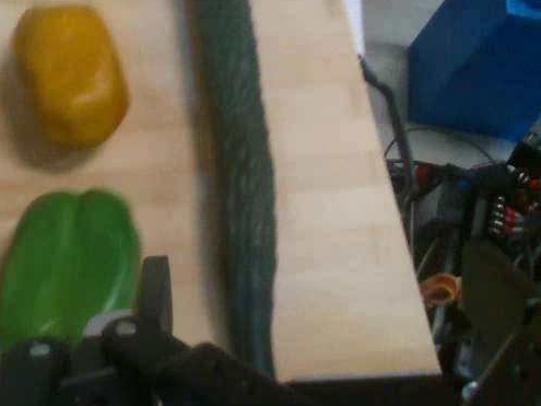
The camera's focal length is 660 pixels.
the yellow-brown vegetable at (71, 73) width, estimated - 5.4 centimeters
object length the yellow-brown vegetable at (71, 73) - 8.2 centimeters
Euclidean distance the yellow-brown vegetable at (71, 73) to the long dark cucumber at (232, 136) - 9.9 centimeters
